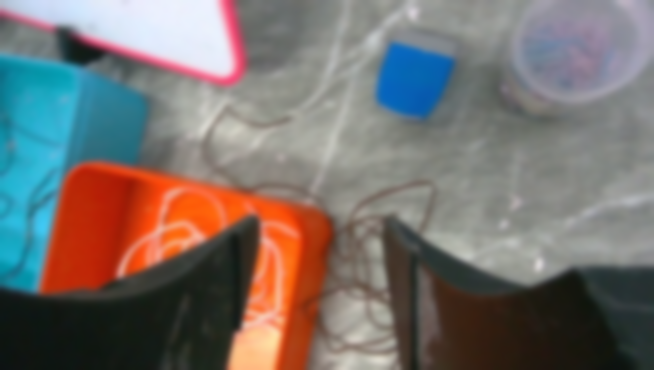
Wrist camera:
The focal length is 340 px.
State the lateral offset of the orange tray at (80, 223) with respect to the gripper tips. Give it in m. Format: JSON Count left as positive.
{"left_m": 0.182}

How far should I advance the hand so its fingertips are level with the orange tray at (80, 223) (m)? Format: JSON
{"value_m": 0.053}

